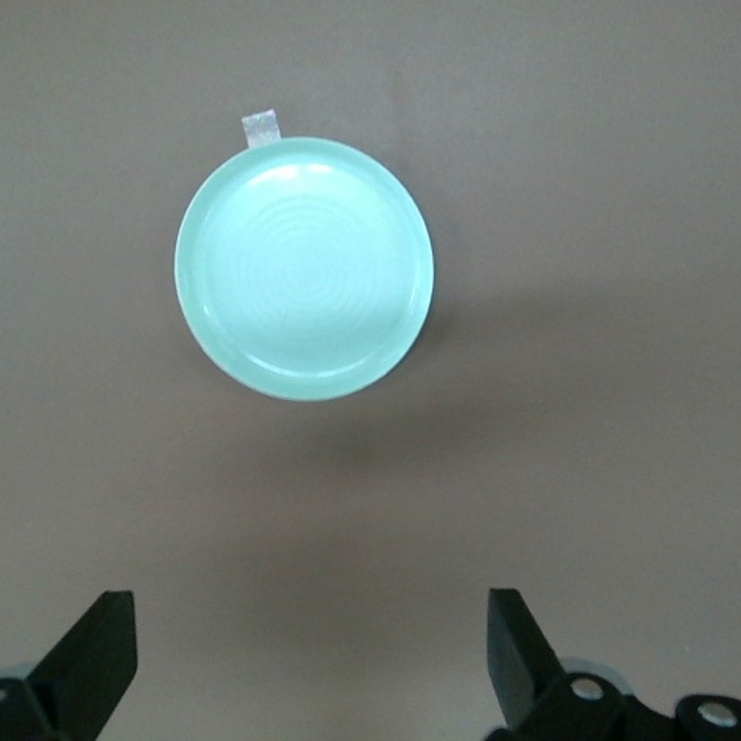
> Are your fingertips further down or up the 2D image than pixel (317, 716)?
up
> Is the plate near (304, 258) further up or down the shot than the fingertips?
up
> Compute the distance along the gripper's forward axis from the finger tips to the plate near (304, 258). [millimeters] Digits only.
284
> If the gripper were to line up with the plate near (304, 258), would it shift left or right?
left
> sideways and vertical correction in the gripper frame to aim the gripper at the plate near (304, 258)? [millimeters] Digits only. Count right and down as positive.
-22, -124
